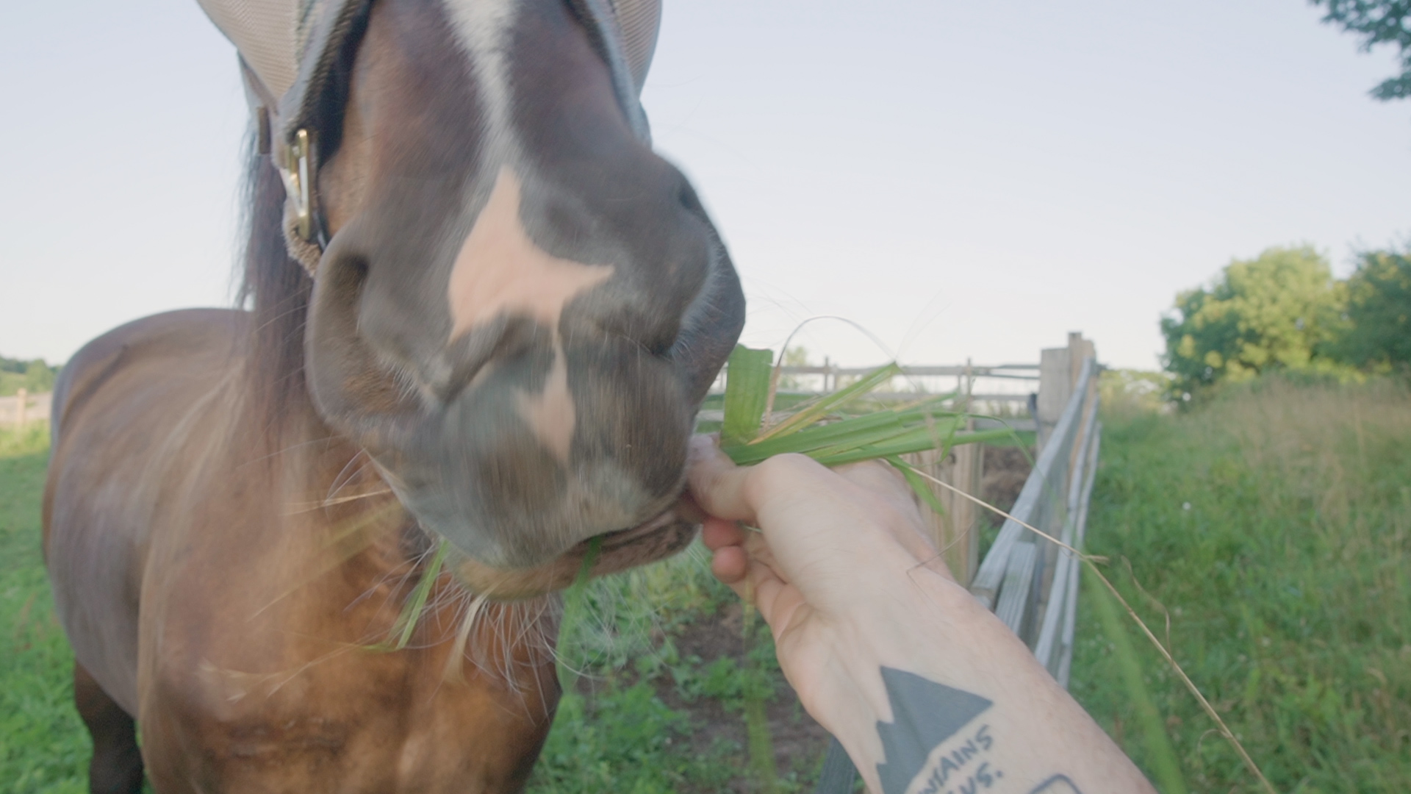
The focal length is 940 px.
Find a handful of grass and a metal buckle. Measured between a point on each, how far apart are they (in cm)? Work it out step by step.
Handful of grass: at (838, 421), depth ≈ 51.0 cm
Metal buckle: at (300, 181), depth ≈ 49.9 cm
Difference across the image ≈ 31.4 cm
Depth difference = 51.0 - 49.9 = 1.1 cm
Total distance = √(difference across the image² + depth difference²) = √(31.4² + 1.1²) = 31.4 cm
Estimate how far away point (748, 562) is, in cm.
50.3
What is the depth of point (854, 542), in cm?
40.5
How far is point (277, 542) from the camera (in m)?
0.608
